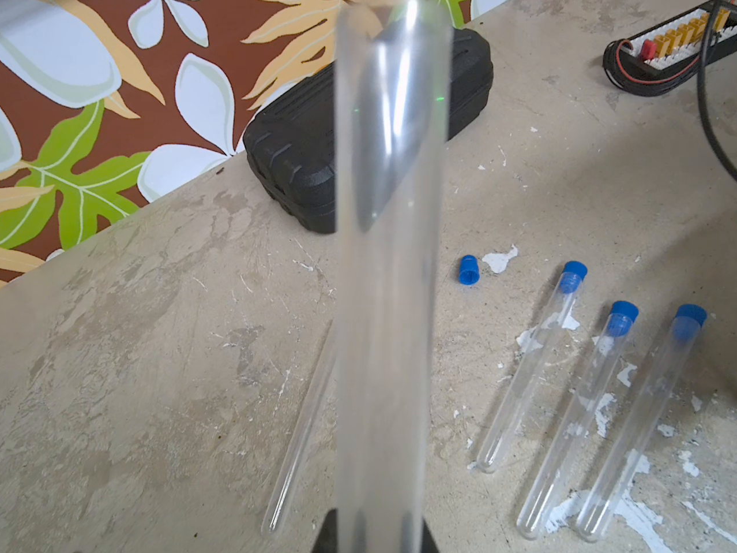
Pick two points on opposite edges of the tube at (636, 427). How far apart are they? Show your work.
True size: about 15.9 cm
Edges: (585, 539), (693, 304)
Size in the image = sqrt((693 - 585)^2 + (539 - 304)^2) = 259 px
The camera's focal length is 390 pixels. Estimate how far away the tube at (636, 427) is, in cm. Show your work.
Depth = focal length * true size / size in the image = 390 * 15.9 / 259 = 23.9 cm
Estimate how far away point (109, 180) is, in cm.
44.4
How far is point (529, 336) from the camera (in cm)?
28.3
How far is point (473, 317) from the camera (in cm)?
30.1
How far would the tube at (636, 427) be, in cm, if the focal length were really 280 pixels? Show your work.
Depth = focal length * true size / size in the image = 280 * 15.9 / 259 = 17.2 cm
